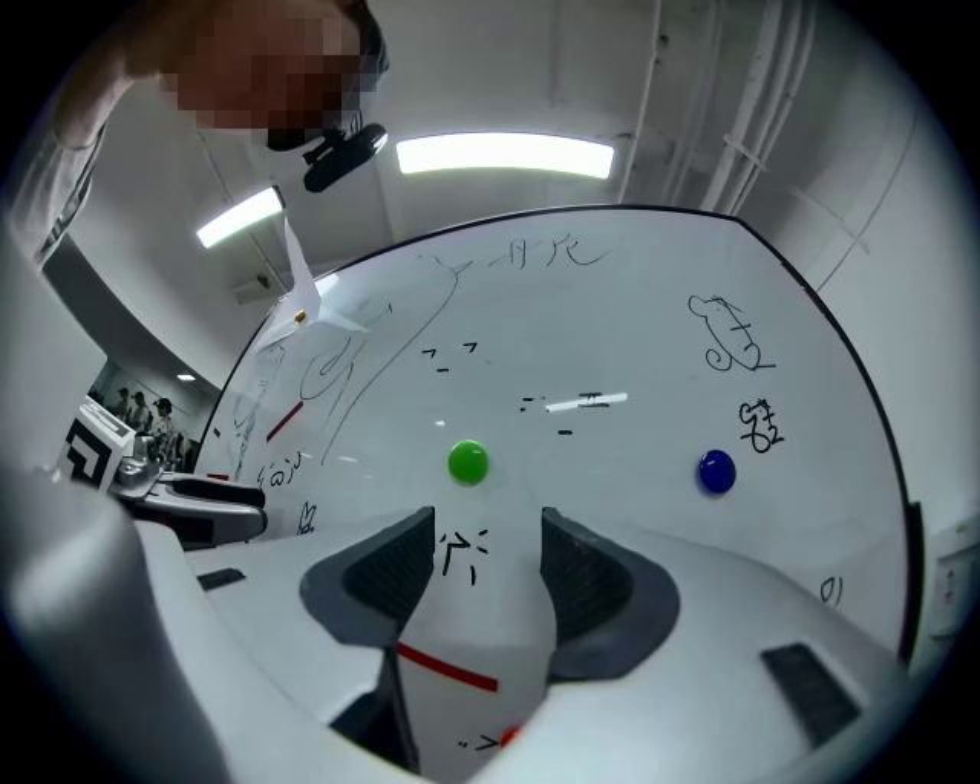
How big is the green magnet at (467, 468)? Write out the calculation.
True size ≈ 3.1 cm
Opposite edges: (467, 441), (467, 484)
Size in pixels = 484 − 441 = 43 px
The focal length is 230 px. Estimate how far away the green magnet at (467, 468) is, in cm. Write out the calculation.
Distance from the camera = focal length × true size ÷ size in pixels = 230 × 3.1 ÷ 43 = 16.6 cm
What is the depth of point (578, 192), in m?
1.522
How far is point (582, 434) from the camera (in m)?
0.159
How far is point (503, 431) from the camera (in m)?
0.175
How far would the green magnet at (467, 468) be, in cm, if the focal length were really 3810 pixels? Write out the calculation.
Distance from the camera = focal length × true size ÷ size in pixels = 3810 × 3.1 ÷ 43 = 274.7 cm
